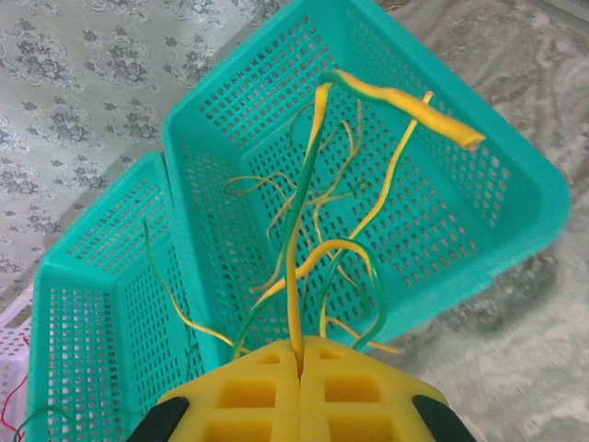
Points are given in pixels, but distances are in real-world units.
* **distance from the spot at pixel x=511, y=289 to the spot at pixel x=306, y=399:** 10.7 in
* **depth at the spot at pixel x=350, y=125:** 16.3 in
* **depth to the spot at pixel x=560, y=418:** 9.3 in
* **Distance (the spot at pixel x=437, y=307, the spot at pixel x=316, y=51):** 13.2 in
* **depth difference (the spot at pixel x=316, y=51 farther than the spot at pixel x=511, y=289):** 5.6 in
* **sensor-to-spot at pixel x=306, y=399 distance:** 2.5 in
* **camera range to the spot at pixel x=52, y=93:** 16.6 in
